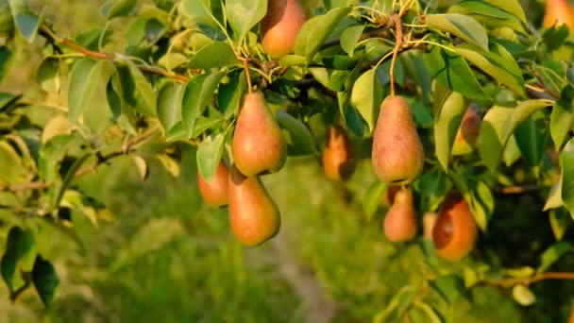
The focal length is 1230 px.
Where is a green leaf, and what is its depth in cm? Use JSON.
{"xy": [448, 127], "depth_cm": 141.0}
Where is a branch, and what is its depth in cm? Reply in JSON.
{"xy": [102, 55], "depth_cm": 150.0}
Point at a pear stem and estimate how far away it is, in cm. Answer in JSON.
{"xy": [396, 49], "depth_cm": 121.7}
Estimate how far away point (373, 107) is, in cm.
127.6
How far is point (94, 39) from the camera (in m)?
1.627
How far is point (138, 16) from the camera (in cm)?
168.9
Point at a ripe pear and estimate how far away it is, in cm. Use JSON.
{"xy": [396, 144], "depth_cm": 122.9}
